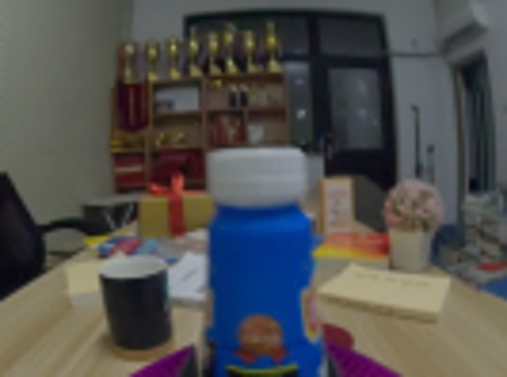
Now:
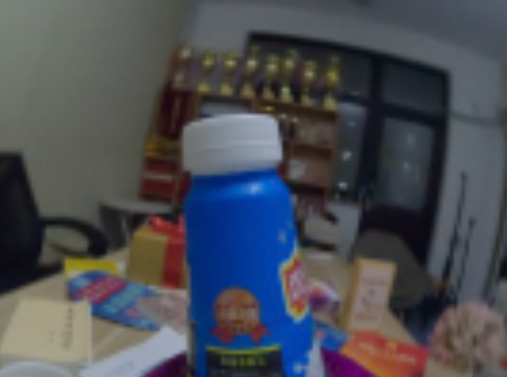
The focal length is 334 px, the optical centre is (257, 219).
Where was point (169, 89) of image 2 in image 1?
[121, 85]
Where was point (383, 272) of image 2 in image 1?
[343, 185]
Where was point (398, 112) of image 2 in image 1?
[340, 61]
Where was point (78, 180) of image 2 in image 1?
[57, 189]
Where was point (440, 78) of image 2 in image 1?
[375, 22]
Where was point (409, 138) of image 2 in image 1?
[360, 86]
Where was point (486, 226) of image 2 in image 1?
[446, 151]
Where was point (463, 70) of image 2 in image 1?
[395, 11]
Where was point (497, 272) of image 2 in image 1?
[466, 191]
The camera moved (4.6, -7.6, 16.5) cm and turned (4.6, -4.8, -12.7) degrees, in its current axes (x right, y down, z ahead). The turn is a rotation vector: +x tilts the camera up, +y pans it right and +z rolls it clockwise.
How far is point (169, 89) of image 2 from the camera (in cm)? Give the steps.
Same point in image 1: (121, 85)
Lens distortion: too large to triangulate
Depth ≈ 322.1 cm
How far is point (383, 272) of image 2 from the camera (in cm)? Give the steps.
Same point in image 1: (343, 185)
Lens distortion: too large to triangulate
Depth ≈ 64.9 cm
